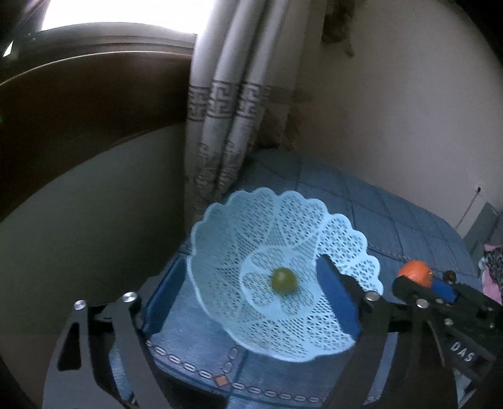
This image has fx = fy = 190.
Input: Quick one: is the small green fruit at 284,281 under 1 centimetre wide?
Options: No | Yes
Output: No
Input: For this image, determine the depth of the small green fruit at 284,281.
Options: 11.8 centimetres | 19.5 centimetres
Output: 19.5 centimetres
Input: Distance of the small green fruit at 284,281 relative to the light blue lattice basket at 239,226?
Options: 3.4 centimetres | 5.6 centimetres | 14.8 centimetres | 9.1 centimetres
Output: 9.1 centimetres
